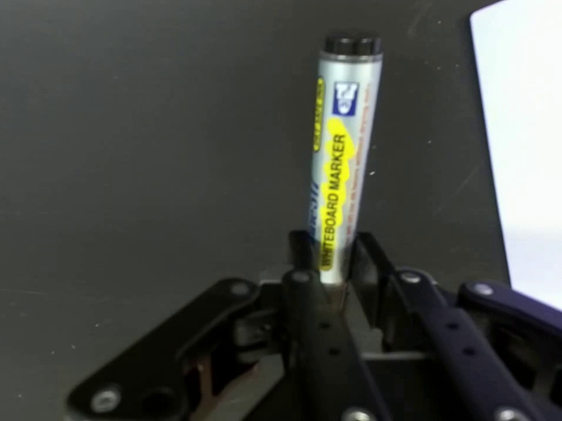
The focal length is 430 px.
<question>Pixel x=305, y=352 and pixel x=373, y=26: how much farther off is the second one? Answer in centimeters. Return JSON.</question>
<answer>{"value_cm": 8.5}</answer>
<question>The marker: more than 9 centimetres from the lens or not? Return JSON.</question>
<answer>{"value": true}</answer>
